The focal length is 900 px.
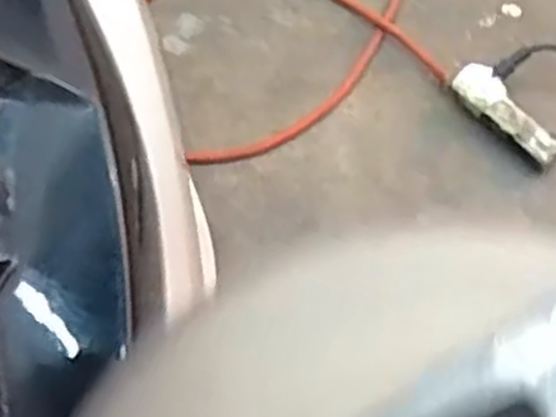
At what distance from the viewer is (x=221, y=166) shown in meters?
0.789

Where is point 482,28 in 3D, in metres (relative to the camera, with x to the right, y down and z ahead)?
(0.193, -0.170, 0.839)

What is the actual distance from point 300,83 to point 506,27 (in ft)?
0.665

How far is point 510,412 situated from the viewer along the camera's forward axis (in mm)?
145

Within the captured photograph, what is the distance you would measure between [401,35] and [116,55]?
539mm

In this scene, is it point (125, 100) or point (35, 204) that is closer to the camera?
point (35, 204)

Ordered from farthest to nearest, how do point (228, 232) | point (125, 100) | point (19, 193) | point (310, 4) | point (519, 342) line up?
1. point (310, 4)
2. point (228, 232)
3. point (125, 100)
4. point (19, 193)
5. point (519, 342)

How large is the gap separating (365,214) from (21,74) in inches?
20.40

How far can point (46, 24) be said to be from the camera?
0.281m

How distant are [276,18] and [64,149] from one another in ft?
1.919

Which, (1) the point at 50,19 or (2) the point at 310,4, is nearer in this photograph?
(1) the point at 50,19

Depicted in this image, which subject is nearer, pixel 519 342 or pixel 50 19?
pixel 519 342

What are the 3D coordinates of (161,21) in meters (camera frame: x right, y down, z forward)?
(-0.108, -0.174, 0.833)

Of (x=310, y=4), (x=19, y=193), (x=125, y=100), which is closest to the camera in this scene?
(x=19, y=193)

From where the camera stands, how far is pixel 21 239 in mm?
266

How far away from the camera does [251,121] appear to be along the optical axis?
0.809 m

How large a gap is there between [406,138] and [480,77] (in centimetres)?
8.3

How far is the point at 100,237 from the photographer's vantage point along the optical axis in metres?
0.272

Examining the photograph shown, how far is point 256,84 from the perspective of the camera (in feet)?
2.706

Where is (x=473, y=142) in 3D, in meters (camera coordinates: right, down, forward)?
(0.171, -0.058, 0.781)

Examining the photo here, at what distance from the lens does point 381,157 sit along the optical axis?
0.789 meters

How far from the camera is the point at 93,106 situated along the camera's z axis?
0.919ft

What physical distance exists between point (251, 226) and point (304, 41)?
191mm
